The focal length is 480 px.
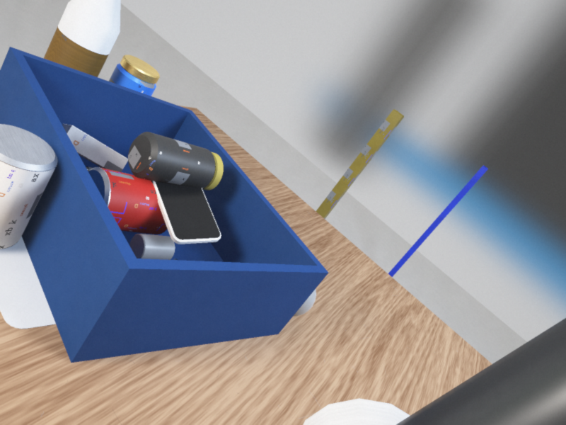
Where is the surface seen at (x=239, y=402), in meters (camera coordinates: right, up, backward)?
(-0.047, -0.207, -0.528)

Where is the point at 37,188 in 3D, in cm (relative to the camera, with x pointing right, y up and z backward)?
(-24.2, 2.3, -47.9)

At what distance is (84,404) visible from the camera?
419 mm

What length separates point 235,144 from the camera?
49.51 inches

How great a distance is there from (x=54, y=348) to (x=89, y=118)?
39.9cm

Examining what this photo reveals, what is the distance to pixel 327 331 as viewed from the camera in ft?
2.51

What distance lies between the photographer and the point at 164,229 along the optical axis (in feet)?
2.14

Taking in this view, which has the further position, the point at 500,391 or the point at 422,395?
the point at 422,395

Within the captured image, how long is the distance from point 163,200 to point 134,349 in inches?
8.02

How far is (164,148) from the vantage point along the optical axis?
0.61 meters

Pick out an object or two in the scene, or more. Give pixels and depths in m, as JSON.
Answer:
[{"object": "box", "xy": [95, 150], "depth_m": 0.672}, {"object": "cylinder", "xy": [152, 246], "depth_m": 0.608}, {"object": "jar", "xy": [174, 162], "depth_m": 0.620}]

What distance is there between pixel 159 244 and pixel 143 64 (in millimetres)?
343

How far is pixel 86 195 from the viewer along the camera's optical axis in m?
0.46

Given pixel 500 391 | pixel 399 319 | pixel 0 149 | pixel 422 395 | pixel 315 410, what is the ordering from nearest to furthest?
pixel 500 391 < pixel 0 149 < pixel 315 410 < pixel 422 395 < pixel 399 319

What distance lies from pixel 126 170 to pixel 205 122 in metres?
0.49

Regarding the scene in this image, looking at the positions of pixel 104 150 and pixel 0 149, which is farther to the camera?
pixel 104 150

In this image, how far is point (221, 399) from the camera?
51.7cm

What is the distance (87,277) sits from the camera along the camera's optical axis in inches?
17.39
